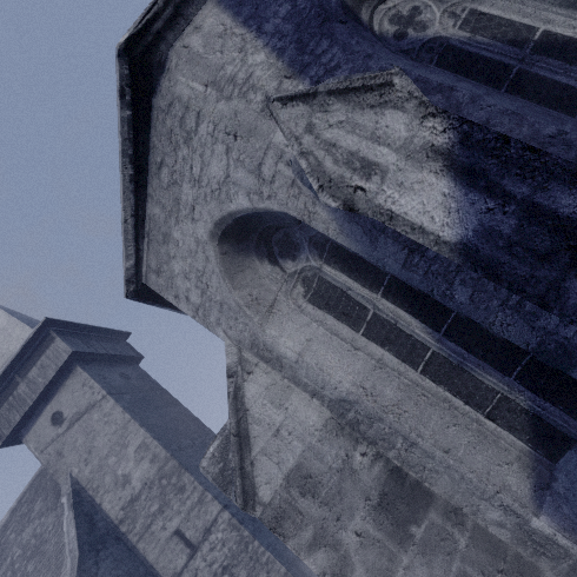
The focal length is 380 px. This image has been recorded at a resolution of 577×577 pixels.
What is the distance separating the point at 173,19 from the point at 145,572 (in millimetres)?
13367

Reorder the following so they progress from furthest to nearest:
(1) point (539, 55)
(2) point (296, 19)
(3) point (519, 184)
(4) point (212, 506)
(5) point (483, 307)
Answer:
(4) point (212, 506), (2) point (296, 19), (1) point (539, 55), (5) point (483, 307), (3) point (519, 184)

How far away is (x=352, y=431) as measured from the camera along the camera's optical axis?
12.3 feet

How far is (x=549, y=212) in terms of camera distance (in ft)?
4.17

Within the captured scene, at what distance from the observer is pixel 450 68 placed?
2953mm

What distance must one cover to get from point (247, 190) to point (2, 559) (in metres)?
16.7

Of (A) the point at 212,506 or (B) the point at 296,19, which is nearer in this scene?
(B) the point at 296,19

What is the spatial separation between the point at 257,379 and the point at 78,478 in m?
12.0

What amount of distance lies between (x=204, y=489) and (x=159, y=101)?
11.2 metres

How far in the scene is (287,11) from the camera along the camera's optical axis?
10.5ft

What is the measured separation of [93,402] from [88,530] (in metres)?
3.67

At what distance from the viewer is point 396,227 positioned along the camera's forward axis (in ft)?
5.13

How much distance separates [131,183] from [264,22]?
6.85 feet

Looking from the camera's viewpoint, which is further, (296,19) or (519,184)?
(296,19)

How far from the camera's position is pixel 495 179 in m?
1.34

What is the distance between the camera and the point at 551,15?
271cm

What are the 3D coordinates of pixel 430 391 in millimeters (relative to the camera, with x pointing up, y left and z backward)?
(-946, -1320, -3433)

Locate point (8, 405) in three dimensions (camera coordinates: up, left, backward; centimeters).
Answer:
(-391, 938, -1382)

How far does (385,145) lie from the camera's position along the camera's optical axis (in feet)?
5.02

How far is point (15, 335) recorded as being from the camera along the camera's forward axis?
15.8 m

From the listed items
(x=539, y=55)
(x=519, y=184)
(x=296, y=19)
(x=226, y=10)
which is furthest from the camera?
(x=226, y=10)

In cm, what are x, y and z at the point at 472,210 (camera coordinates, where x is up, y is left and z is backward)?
(31, -72, -140)

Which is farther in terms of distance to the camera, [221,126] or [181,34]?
[181,34]
